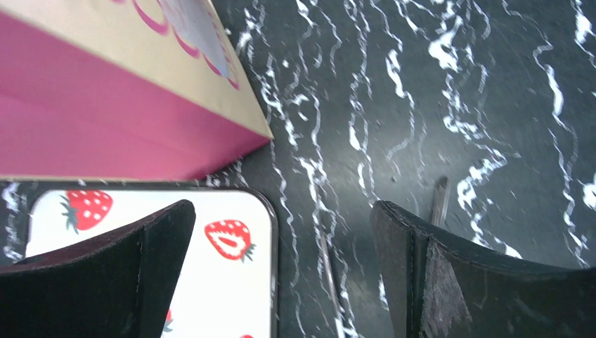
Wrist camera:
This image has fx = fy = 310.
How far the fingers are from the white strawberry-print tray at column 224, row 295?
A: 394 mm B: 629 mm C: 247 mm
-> C
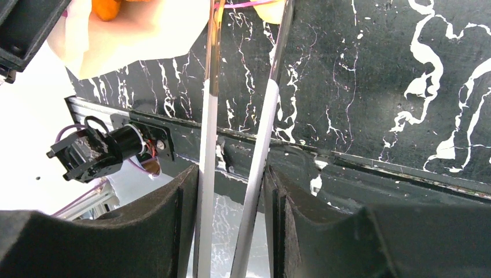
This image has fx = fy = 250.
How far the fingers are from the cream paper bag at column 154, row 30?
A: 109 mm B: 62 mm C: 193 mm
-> C
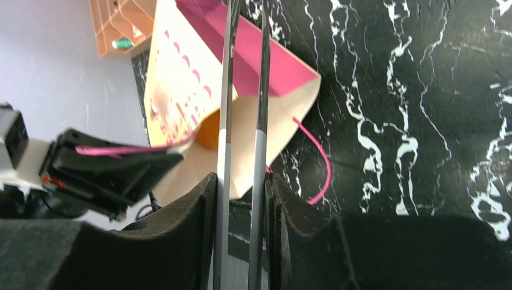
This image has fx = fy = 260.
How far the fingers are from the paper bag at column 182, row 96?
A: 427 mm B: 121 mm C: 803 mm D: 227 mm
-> D
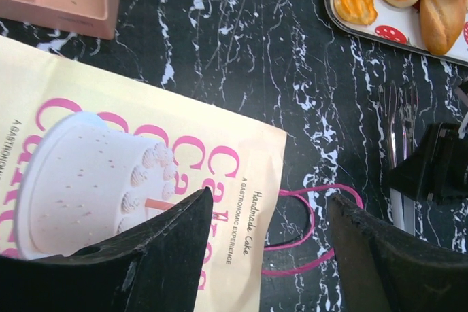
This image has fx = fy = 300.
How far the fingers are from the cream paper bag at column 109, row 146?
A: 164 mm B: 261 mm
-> A
